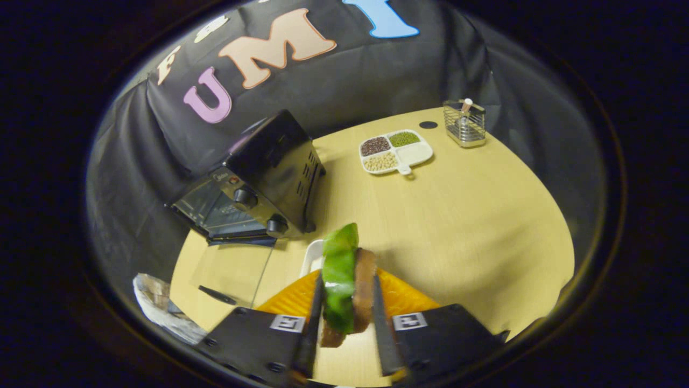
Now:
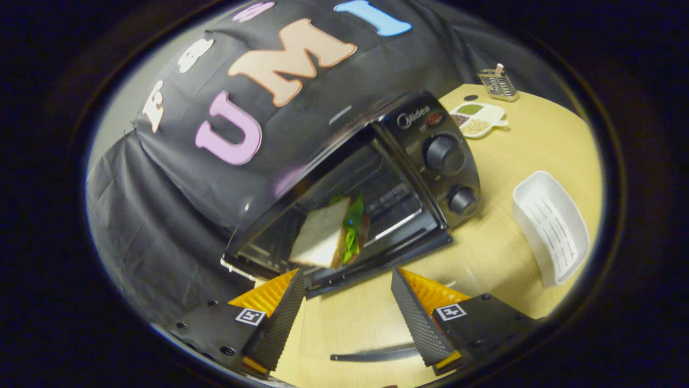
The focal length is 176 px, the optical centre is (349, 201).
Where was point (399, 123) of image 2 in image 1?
[215, 177]
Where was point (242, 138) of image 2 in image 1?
[217, 105]
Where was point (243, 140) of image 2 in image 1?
[217, 107]
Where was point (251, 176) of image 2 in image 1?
[217, 133]
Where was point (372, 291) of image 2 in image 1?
[234, 253]
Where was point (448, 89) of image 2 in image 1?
[416, 107]
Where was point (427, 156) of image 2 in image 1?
[235, 196]
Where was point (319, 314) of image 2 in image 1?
[214, 258]
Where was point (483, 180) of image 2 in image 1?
[332, 211]
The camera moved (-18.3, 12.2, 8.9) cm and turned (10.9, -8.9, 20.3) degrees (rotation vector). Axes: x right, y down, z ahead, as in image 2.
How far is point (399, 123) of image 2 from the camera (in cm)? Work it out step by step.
Match in image 1: (215, 177)
Lens distortion: too large to triangulate
Depth ≈ 11.7 cm
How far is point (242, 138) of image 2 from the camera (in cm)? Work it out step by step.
Match in image 1: (217, 105)
Lens distortion: too large to triangulate
Depth ≈ 54.9 cm
